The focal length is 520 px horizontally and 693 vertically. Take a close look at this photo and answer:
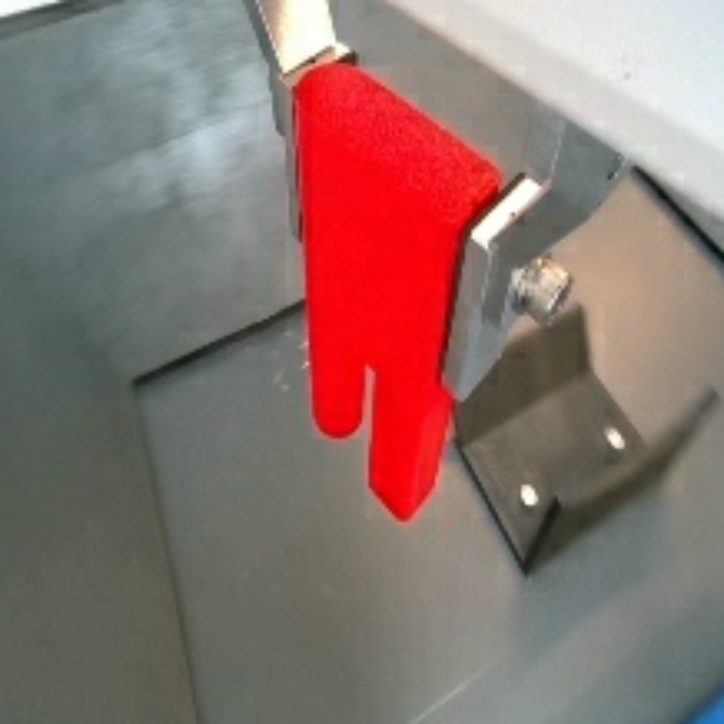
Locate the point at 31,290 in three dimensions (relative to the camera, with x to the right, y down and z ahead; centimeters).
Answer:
(-23.6, -3.8, 36.7)

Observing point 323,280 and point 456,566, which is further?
point 456,566

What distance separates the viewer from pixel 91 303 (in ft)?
1.25

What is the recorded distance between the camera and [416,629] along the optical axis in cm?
31.5

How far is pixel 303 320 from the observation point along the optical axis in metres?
0.43

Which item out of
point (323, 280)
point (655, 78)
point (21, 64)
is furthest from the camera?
point (21, 64)

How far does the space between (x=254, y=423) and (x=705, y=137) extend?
35.0cm

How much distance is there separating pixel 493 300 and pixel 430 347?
23 mm

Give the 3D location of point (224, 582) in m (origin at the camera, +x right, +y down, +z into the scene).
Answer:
(-0.089, 0.107, 0.329)

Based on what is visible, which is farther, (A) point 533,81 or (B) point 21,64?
(B) point 21,64

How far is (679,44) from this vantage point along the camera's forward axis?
0.208 feet

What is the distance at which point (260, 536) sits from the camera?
13.55 inches

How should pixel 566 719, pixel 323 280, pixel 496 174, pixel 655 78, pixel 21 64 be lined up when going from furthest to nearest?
pixel 21 64, pixel 566 719, pixel 323 280, pixel 496 174, pixel 655 78

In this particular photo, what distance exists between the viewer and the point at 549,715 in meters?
0.29

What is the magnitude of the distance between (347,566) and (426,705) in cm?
7.9

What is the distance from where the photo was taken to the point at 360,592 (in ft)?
1.07

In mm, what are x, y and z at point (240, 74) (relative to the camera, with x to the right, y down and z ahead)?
(-95, -168, 410)

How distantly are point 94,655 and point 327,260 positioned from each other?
8.59 inches

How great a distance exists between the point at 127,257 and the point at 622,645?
0.39 m

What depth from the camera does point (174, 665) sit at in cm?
29.1

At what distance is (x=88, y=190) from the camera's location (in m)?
0.38

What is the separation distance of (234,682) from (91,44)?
13.69 inches
